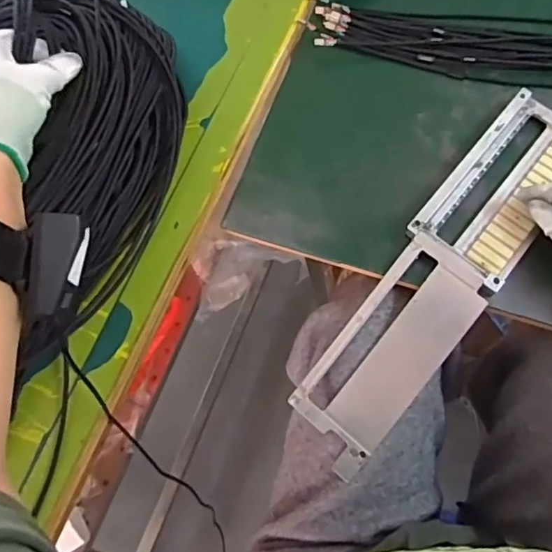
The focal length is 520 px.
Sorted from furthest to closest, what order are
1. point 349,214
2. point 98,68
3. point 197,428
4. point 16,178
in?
point 197,428
point 349,214
point 98,68
point 16,178

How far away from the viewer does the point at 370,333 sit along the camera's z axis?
0.498m

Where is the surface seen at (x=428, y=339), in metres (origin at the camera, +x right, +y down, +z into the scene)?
(0.142, 0.056, 0.482)

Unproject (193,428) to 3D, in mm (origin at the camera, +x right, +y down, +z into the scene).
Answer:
(-171, 320, 1200)

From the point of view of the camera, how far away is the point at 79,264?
1.245ft

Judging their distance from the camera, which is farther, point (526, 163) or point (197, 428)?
point (197, 428)

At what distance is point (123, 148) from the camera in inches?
19.41

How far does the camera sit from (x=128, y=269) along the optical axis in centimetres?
51.3

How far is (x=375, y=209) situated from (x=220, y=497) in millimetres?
889

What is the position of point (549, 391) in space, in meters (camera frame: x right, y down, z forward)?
(0.257, 0.105, 0.485)

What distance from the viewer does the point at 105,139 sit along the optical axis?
476mm

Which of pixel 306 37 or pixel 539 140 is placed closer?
pixel 539 140

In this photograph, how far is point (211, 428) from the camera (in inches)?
47.71

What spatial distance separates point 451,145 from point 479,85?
0.264 feet

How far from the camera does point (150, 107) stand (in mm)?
513

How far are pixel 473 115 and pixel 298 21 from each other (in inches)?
8.88

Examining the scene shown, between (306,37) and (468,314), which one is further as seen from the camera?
(306,37)

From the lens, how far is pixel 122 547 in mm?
1103

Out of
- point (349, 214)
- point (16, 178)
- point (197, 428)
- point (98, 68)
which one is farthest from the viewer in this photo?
point (197, 428)

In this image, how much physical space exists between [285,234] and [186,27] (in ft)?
1.301

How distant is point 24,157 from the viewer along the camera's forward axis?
1.266 ft

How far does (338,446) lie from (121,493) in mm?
772

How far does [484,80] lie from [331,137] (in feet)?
0.594
